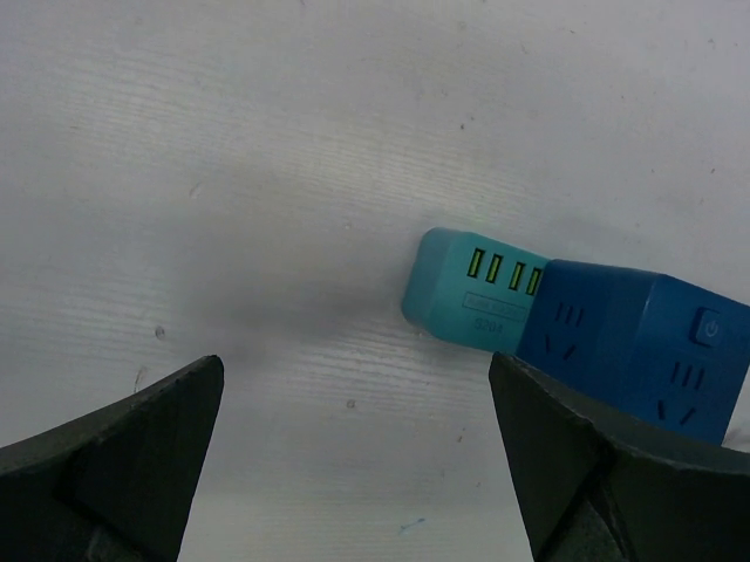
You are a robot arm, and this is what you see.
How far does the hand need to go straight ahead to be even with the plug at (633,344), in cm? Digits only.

0.5

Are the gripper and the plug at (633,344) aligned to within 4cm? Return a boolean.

false

